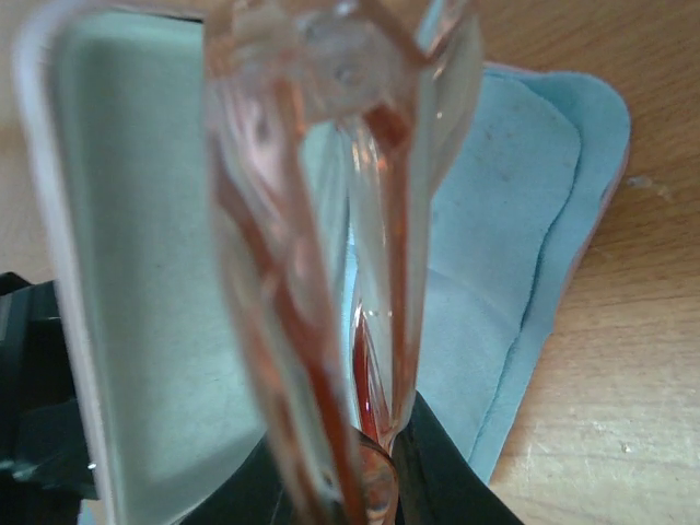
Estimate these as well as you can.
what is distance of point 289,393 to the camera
9.2 centimetres

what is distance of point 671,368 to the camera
9.6 centimetres

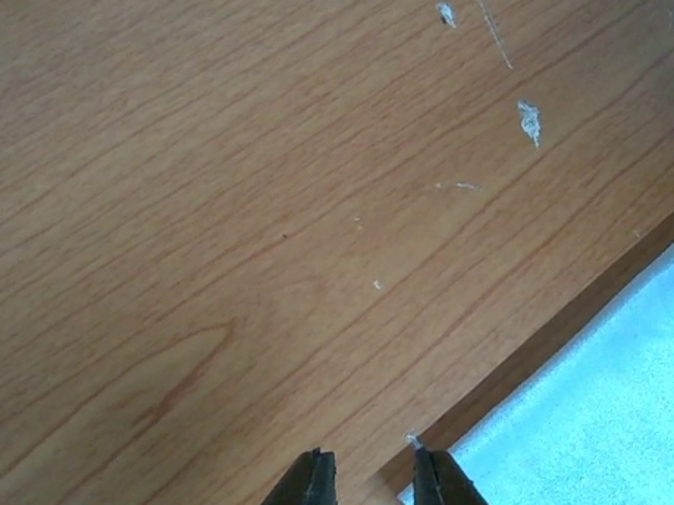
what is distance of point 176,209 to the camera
14.2 centimetres

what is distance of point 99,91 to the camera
14.5 centimetres

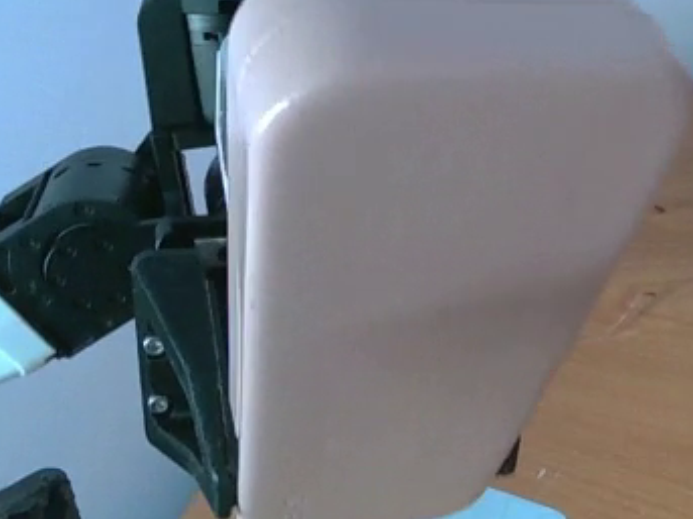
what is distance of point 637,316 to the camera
53.6 centimetres

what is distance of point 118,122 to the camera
87.0 centimetres

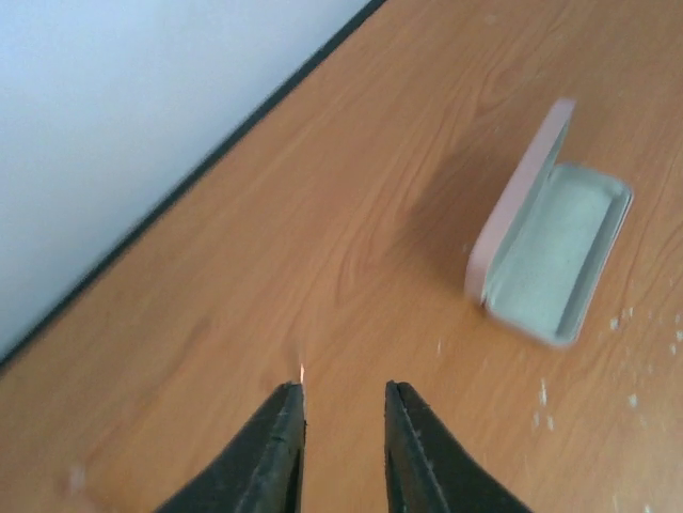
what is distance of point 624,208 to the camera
35.1 centimetres

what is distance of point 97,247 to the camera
40.8 centimetres

